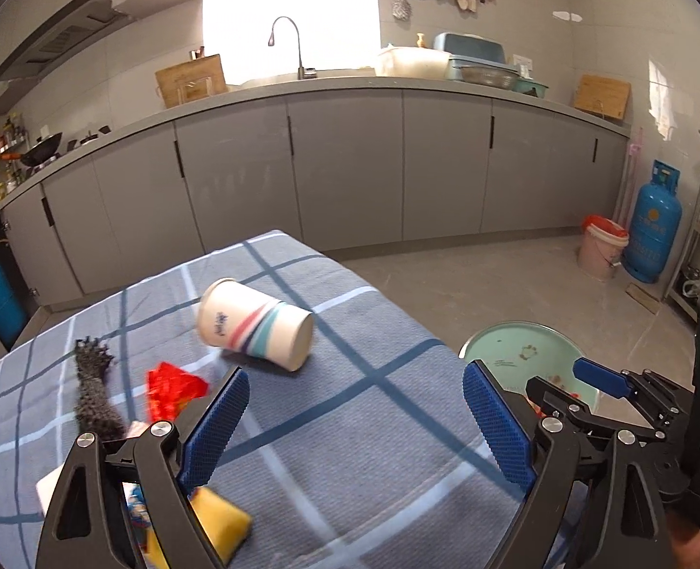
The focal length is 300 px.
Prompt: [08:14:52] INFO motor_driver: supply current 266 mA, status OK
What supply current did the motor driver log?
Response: The motor driver logged a supply current of 266 mA.

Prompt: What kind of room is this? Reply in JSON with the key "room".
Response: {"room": "kitchen"}

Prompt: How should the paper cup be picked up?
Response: Gently, without crushing its sides

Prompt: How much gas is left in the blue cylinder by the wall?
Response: Can't tell from the photo

Prompt: Of the teal basin near (x=502, y=341) and the red wrapper near (x=174, y=387), which is a longer way from the camera?
Response: the teal basin

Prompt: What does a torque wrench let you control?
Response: How tightly a bolt is turned

